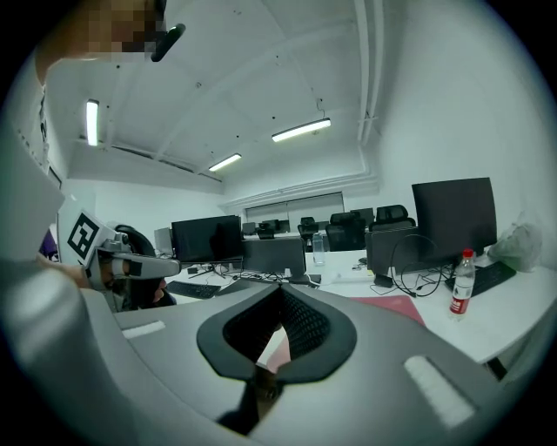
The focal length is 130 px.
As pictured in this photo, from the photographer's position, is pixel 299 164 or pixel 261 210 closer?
pixel 299 164

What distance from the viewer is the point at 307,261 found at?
1.108 metres

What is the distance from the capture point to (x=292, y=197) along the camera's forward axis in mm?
4252

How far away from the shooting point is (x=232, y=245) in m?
0.938

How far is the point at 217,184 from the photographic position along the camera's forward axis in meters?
5.047

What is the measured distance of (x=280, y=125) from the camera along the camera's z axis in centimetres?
268.1

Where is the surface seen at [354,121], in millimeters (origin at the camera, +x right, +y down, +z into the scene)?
(1781, -2360, 2424)

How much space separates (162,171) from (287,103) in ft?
13.016

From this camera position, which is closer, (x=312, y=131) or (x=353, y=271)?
(x=353, y=271)

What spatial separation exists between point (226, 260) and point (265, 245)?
325 millimetres

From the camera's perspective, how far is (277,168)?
4.086 metres

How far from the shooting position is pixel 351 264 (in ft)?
2.872

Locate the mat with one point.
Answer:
[392, 304]

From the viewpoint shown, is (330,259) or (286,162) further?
(286,162)

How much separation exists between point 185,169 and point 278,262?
4.876m

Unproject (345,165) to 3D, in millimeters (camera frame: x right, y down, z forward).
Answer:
(1793, -1480, 3184)

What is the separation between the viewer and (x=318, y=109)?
2.121 metres

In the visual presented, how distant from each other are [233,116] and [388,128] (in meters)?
3.121
